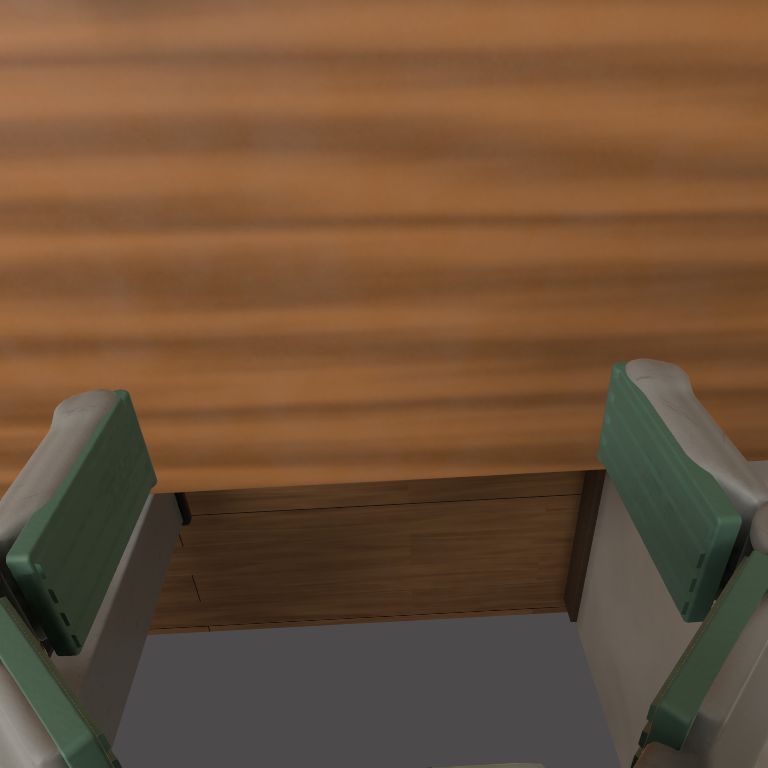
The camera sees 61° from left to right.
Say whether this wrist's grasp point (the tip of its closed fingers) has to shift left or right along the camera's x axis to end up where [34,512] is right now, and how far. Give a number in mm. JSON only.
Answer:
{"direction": "left", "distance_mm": 52}

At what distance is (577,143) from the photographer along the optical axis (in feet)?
1.40

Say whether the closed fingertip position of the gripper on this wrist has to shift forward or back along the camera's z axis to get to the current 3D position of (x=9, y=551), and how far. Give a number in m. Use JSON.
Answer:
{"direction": "back", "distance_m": 0.042}

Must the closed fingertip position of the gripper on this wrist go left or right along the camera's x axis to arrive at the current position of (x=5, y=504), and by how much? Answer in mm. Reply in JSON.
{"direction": "left", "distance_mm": 58}

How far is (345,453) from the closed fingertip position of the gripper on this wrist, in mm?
436

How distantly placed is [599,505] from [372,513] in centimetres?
64.7

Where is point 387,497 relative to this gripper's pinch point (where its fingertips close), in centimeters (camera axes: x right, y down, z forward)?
(1.2, 32.3, 174.5)

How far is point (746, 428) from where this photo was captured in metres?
0.56

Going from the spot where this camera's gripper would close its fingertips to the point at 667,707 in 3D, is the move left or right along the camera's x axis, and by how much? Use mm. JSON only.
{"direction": "right", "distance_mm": 33}

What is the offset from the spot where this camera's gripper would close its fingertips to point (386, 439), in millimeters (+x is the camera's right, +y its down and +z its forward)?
(4, 40, 424)

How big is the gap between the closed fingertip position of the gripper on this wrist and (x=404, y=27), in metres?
0.33

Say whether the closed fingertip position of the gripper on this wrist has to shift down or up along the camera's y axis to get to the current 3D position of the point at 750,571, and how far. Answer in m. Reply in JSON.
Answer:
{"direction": "down", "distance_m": 0.017}

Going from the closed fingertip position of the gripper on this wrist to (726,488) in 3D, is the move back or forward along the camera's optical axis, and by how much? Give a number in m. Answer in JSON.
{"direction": "back", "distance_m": 0.037}

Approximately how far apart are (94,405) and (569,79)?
383mm

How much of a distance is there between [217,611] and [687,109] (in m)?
2.10

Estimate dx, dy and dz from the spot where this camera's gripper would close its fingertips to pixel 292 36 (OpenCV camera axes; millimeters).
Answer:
(-53, -216, 250)

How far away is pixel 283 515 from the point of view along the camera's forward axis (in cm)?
190.9

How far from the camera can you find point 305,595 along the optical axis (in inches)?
83.21

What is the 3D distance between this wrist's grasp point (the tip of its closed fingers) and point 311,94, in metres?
0.33

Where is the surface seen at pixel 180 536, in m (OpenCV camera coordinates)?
(-0.613, 0.459, 1.944)
